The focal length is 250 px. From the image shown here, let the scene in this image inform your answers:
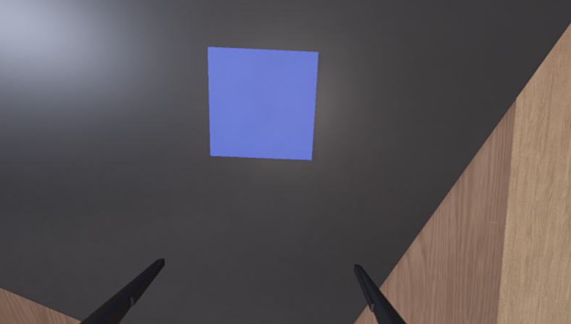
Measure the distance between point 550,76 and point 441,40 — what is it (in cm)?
126.1

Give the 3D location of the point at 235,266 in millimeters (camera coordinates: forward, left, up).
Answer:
(230, 45, -96)

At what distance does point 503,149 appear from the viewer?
0.668ft

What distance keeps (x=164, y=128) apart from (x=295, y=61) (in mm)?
118

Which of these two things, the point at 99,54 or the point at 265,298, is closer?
the point at 99,54

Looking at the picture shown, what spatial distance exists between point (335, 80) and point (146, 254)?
0.225 metres

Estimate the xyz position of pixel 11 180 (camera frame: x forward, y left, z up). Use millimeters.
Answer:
(214, 232, -16)

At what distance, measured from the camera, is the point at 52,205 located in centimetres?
21.8

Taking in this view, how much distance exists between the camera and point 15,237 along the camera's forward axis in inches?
8.88

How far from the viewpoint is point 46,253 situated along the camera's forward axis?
22.9 cm

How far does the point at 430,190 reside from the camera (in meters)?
0.210

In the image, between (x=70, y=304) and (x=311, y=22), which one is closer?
(x=311, y=22)

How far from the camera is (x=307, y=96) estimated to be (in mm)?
192

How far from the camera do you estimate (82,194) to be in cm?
21.6

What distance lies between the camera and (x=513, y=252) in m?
1.146

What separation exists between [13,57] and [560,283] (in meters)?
1.958

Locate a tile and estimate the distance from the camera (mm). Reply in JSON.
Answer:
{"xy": [261, 102], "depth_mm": 193}

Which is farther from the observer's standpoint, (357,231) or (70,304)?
(70,304)
